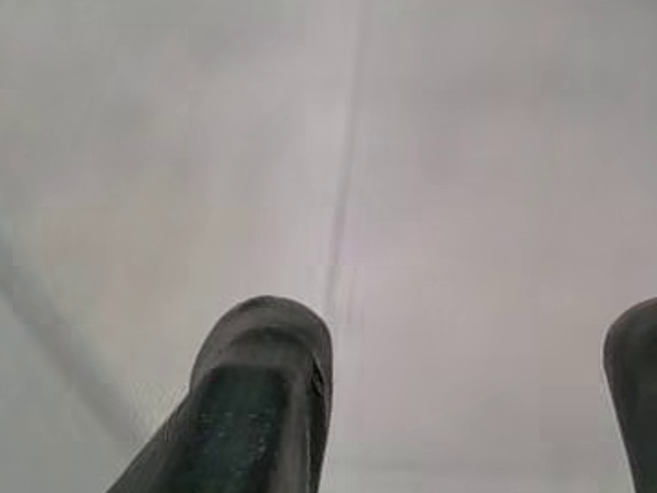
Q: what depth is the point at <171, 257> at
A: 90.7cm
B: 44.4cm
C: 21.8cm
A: A: 90.7cm
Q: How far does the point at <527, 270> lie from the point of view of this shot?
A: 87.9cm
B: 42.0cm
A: A: 87.9cm
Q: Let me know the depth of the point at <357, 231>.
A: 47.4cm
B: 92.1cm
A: B: 92.1cm
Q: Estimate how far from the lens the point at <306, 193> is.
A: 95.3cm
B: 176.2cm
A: A: 95.3cm
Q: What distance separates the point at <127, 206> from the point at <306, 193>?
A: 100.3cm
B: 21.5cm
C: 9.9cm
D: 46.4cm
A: B: 21.5cm
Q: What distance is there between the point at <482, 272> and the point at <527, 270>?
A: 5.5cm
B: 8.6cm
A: A: 5.5cm
